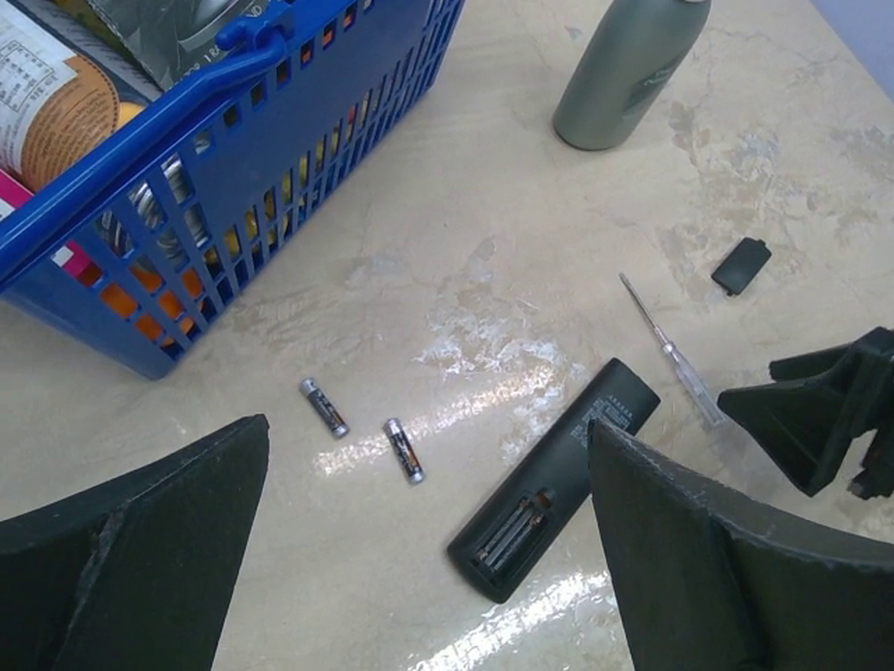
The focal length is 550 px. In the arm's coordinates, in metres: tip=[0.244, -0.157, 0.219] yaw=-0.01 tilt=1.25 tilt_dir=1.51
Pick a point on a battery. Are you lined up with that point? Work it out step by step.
Battery: at (393, 427)
Where the gripper would land if lowered straight down: (379, 511)
Error right in the picture ~ 0.005 m
Error up in the picture ~ 0.052 m
Picture right, in the arm's axes = (cos(yaw), sin(yaw)) = (cos(-0.01), sin(-0.01)) = (1.000, -0.010)
Picture up, in the arm's axes = (-sin(yaw), cos(yaw)) = (0.010, 1.000)
Move = error right * picture right + error up * picture up = 0.005 * (1.000, -0.010) + 0.052 * (0.010, 1.000) = (0.006, 0.052) m
Goal = tip + move = (0.244, -0.157) + (0.006, 0.052) = (0.250, -0.105) m
Length of the move = sqrt(0.006**2 + 0.052**2) = 0.052 m
Lined up (within 0.02 m)? 0.052 >= 0.02, so no
